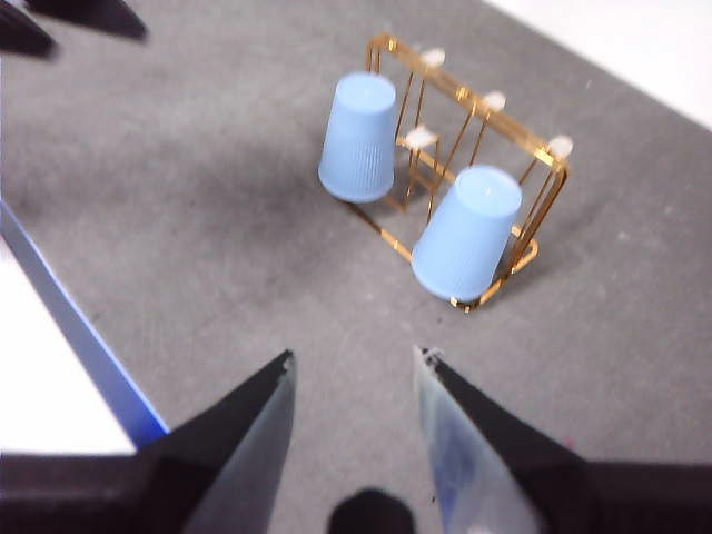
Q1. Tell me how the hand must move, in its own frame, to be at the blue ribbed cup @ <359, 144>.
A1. left by 5 mm, up by 8 mm and forward by 378 mm

